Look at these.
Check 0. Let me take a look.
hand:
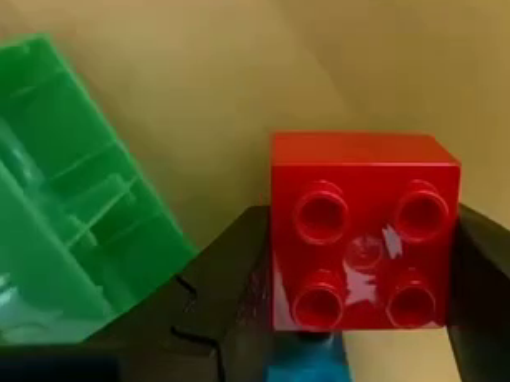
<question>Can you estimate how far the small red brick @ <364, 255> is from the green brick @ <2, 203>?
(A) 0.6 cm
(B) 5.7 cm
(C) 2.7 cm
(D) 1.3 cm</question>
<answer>B</answer>
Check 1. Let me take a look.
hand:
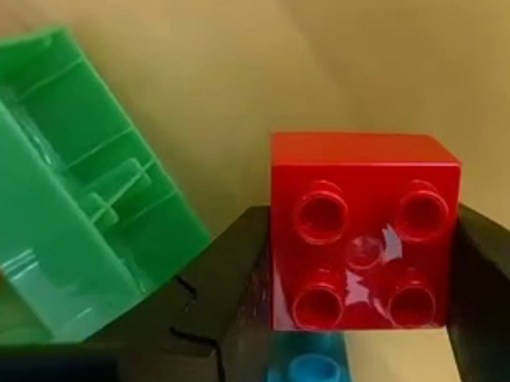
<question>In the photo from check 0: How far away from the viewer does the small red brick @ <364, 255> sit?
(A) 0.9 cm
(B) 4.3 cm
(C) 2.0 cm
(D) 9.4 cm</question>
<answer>D</answer>
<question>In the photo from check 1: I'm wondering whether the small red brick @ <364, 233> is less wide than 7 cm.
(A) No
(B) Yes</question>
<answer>B</answer>
